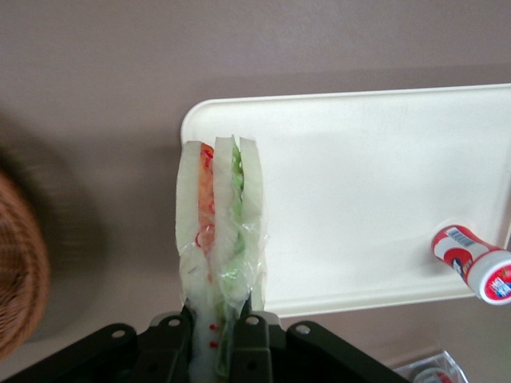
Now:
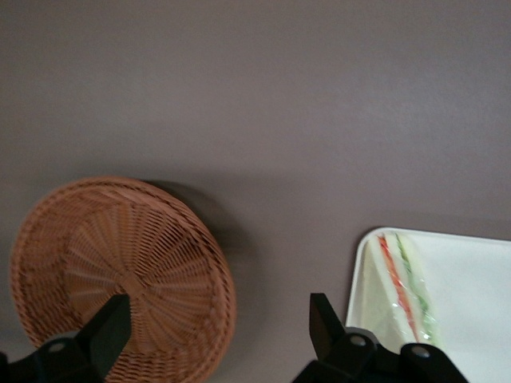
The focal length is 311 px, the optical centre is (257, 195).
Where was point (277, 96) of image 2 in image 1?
out of view
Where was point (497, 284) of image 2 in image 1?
[342, 150]
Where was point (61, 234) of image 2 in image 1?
out of view
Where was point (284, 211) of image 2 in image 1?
[84, 108]
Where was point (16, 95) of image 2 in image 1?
out of view
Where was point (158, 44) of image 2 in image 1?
out of view
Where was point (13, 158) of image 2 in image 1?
out of view
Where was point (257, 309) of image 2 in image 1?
[93, 237]
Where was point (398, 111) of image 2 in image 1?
out of view
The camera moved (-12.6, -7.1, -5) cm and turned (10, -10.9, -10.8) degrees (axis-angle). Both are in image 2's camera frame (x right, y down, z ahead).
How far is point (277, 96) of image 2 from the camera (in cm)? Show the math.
Match in image 1: out of view, so can't triangulate
Depth: about 35.8 cm
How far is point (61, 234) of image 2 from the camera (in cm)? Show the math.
Match in image 1: out of view, so can't triangulate
Depth: about 40.9 cm
